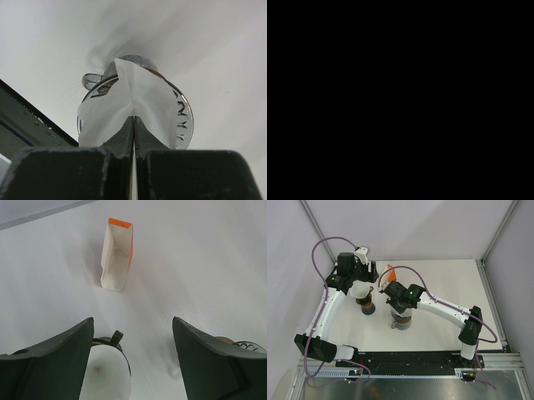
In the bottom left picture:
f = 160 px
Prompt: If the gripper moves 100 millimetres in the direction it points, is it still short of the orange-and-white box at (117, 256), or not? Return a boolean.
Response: true

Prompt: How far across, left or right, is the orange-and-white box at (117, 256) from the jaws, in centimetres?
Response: left: 4.7

